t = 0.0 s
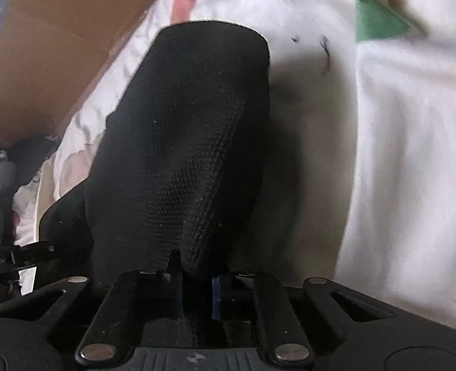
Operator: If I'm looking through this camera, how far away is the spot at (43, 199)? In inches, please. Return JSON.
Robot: {"result_in": 19.8}
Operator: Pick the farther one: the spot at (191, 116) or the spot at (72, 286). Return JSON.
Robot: {"result": "spot at (191, 116)"}
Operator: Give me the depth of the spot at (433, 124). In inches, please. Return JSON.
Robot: {"result_in": 4.3}
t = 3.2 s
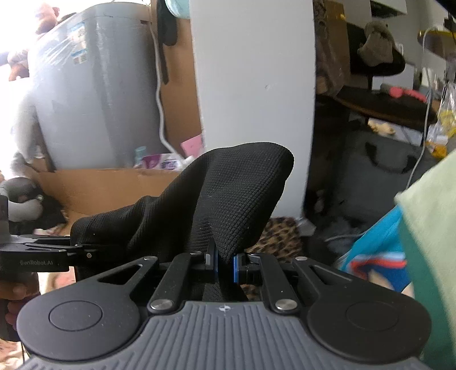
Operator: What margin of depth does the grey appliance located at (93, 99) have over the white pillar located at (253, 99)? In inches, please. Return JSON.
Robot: {"result_in": 5.4}
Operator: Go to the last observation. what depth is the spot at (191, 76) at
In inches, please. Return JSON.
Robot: {"result_in": 27.0}
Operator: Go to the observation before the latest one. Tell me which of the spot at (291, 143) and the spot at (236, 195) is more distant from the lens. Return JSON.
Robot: {"result": "spot at (291, 143)"}
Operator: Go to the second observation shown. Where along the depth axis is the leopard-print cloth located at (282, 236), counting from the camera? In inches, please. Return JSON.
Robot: {"result_in": 19.5}
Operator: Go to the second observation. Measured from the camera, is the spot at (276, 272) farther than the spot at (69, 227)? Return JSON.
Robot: {"result": false}
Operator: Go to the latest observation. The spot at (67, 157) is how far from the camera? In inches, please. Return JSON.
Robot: {"result_in": 26.9}
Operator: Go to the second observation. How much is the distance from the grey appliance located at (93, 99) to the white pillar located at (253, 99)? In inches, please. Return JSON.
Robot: {"result_in": 20.1}
